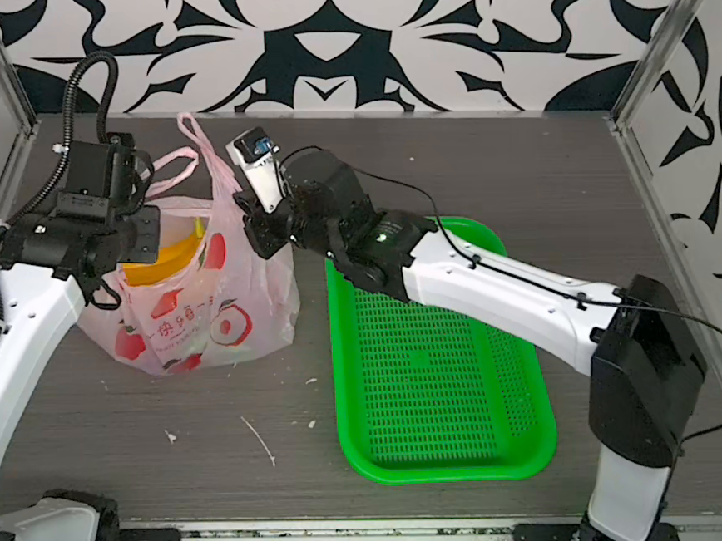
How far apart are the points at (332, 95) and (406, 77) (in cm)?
14.9
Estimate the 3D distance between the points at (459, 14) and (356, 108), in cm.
27.8
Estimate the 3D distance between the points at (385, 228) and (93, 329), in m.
0.43
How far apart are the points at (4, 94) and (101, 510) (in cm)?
82.9
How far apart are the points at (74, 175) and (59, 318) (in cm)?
14.5
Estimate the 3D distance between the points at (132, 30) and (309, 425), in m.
0.74
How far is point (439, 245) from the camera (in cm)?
59.4
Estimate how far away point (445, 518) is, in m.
0.79
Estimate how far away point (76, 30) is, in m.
1.14
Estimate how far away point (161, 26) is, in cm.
113.5
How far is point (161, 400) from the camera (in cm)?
88.4
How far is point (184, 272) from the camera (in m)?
0.80
